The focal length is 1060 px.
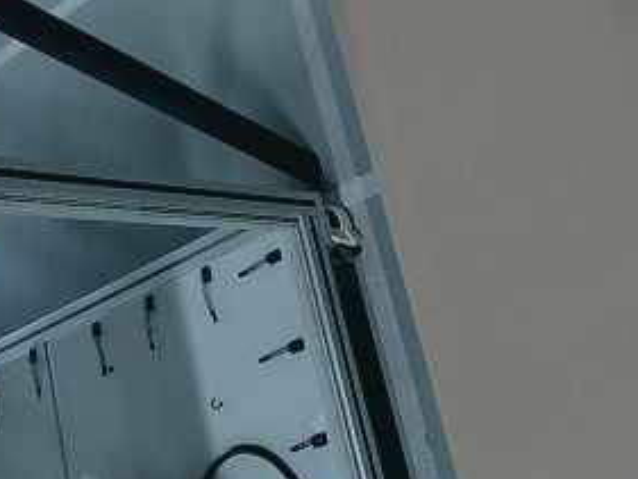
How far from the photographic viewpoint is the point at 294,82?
164.7 cm

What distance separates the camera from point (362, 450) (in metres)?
1.500

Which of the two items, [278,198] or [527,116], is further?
[278,198]

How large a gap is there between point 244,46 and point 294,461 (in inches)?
25.99

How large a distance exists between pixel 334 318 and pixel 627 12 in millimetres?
1122

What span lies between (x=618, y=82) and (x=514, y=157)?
2.40 inches

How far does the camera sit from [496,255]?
1.624ft

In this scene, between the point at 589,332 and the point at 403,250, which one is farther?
the point at 403,250

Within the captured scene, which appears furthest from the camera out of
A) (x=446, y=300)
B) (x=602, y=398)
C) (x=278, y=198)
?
(x=278, y=198)

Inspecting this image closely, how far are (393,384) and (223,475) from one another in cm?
29.3

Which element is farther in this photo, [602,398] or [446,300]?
[446,300]

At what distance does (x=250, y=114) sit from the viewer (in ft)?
5.585

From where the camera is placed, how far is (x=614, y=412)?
1.497 ft

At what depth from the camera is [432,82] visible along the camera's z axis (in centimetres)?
51.9

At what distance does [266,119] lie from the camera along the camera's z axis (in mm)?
1680

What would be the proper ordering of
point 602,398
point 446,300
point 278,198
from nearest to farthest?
point 602,398, point 446,300, point 278,198

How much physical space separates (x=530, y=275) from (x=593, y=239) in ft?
0.118

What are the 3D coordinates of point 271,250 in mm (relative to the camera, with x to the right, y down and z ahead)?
(-71, 16, 1604)

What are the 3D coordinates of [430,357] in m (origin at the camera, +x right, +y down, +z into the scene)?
(0.054, 0.057, 0.516)

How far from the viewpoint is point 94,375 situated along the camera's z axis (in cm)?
183.4

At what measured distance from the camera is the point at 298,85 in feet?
5.379

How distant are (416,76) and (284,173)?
1.084 m

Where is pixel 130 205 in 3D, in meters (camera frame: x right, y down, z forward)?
(-0.227, -0.043, 1.305)
